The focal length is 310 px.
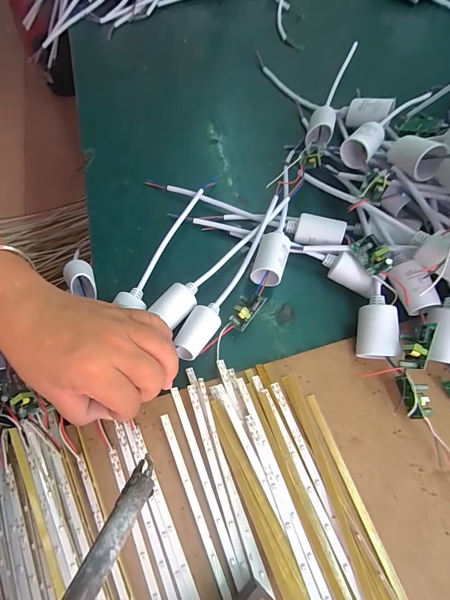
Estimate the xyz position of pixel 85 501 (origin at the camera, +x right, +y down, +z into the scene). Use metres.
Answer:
(-0.103, 0.148, 0.200)

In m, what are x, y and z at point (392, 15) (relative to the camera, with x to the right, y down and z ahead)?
(0.249, -0.431, 0.581)

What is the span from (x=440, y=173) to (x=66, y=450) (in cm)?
38.0

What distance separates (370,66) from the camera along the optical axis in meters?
0.633

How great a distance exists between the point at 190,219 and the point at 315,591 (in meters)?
0.318

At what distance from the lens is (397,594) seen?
7.85 inches

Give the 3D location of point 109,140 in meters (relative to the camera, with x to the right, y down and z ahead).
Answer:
(-0.140, -0.181, 0.376)

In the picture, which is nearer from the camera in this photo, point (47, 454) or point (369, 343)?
point (47, 454)

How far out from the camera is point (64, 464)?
0.208 meters

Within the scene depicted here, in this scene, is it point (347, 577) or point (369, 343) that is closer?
point (347, 577)

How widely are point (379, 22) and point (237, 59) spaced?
28.2 centimetres

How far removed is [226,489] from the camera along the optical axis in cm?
21.4

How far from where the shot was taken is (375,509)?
225mm

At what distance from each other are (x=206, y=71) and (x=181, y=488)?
49.8 centimetres

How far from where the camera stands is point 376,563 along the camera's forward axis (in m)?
0.206

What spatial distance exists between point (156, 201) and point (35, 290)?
177 millimetres

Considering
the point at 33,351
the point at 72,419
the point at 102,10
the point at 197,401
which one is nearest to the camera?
the point at 33,351

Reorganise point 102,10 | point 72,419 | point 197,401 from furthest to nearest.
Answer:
point 102,10 > point 197,401 > point 72,419

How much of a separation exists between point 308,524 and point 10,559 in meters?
0.207

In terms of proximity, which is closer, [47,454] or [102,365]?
[102,365]

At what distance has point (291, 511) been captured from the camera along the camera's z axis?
20.8 cm

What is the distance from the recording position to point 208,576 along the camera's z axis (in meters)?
0.191

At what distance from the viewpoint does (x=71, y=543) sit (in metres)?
0.185
